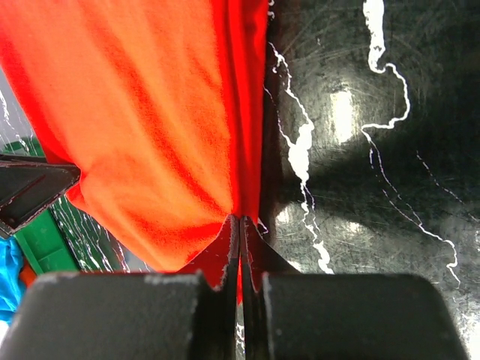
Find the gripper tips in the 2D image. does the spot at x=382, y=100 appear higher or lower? higher
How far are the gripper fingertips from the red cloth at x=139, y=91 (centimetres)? 9.5
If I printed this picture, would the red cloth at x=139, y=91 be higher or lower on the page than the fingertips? higher
